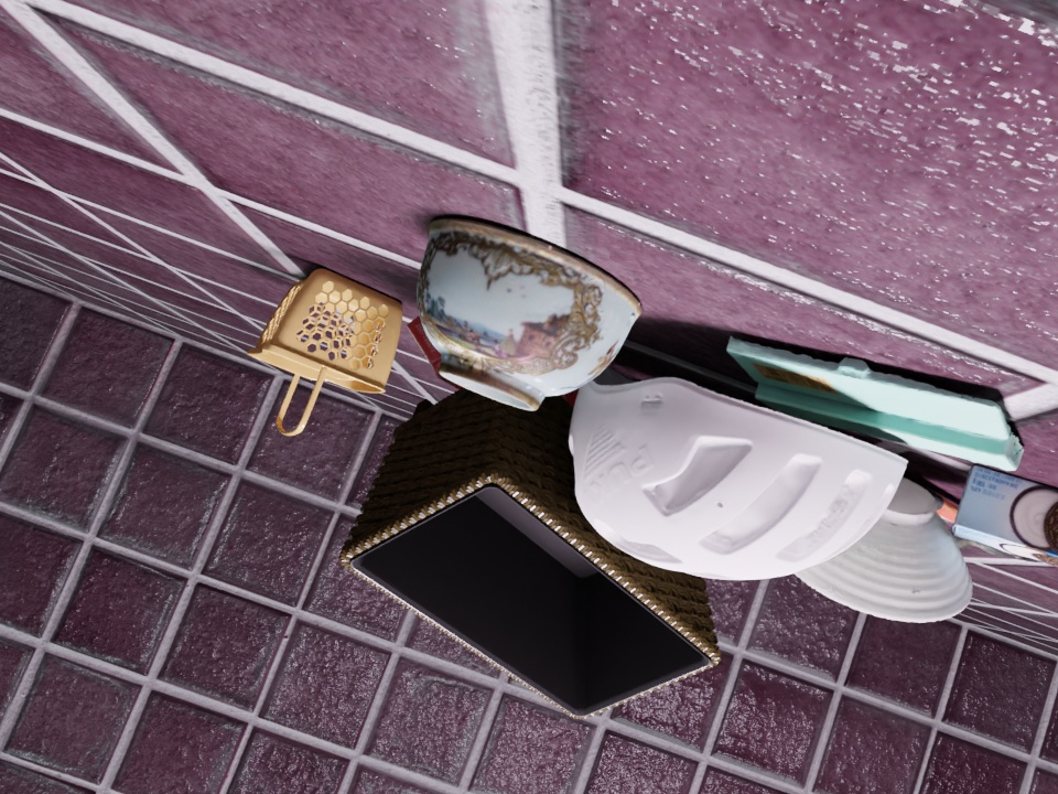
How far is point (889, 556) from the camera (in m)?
0.834
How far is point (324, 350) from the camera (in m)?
1.006
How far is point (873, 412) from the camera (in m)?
0.681
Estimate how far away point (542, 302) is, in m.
0.655
